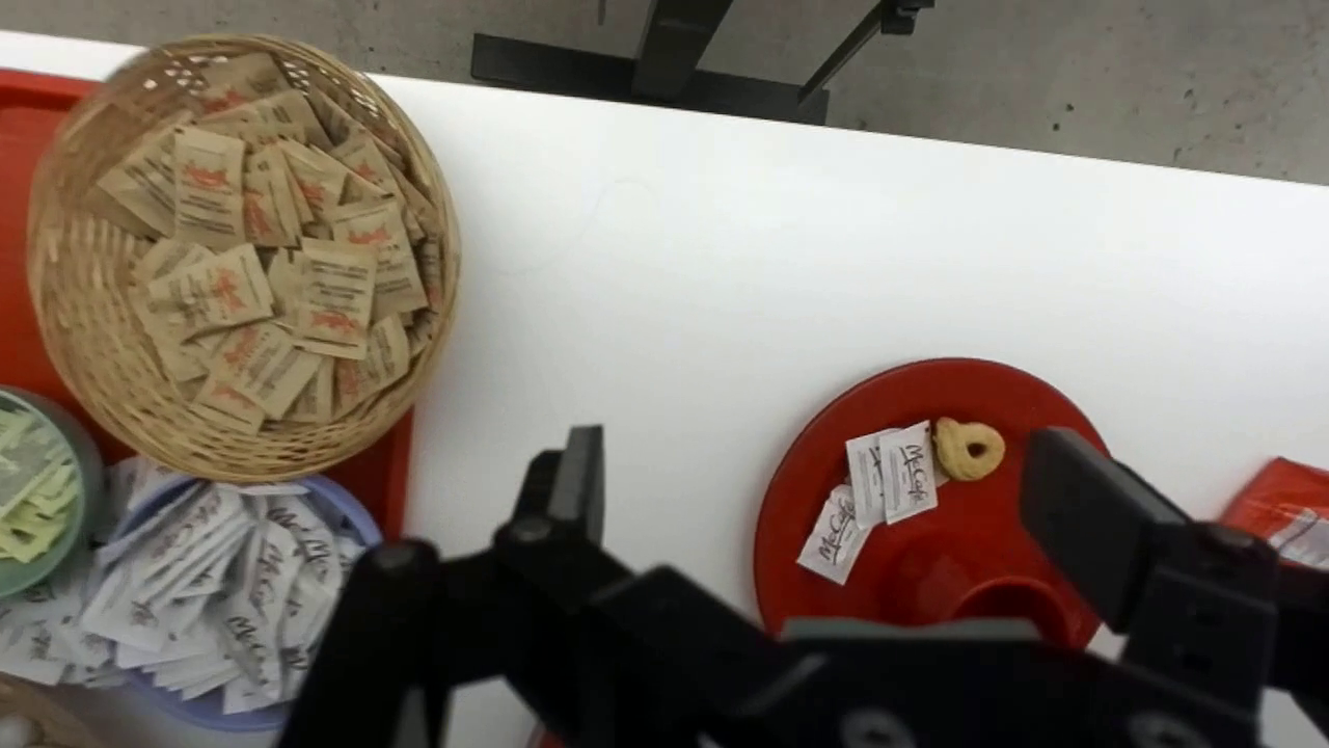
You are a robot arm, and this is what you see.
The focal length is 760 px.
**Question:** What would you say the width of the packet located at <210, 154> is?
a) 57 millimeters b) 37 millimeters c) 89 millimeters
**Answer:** b)

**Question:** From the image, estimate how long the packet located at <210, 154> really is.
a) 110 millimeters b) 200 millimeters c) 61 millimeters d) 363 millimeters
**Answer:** c)

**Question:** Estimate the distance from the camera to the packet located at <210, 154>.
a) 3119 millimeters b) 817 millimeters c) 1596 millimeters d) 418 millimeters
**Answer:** d)

